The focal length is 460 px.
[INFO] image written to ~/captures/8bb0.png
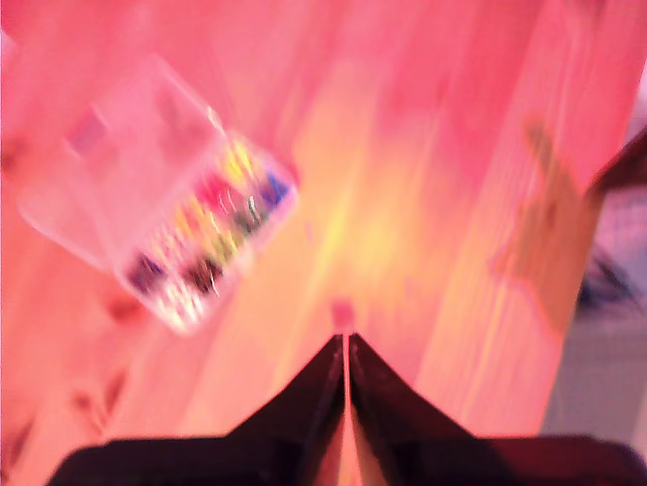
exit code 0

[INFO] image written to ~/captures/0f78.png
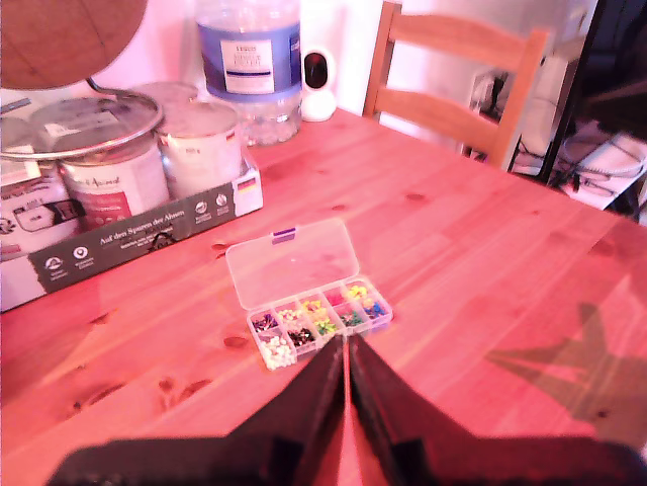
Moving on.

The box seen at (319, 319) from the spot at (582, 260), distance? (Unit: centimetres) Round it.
31
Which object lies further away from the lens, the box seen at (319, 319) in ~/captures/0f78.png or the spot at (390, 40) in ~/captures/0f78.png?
spot at (390, 40) in ~/captures/0f78.png
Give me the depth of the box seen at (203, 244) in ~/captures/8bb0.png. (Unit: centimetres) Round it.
31
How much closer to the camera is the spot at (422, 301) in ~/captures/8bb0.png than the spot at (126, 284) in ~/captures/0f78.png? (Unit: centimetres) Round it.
16
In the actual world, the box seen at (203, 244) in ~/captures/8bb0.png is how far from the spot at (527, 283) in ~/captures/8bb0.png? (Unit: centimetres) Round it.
22
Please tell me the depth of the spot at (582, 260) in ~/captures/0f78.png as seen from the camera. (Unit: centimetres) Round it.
52
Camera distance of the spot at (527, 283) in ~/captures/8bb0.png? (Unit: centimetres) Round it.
32
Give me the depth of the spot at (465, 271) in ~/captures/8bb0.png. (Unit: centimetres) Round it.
32
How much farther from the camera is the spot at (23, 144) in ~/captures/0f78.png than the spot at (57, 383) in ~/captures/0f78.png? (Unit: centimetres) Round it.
10
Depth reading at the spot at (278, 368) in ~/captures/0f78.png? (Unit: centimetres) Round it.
39
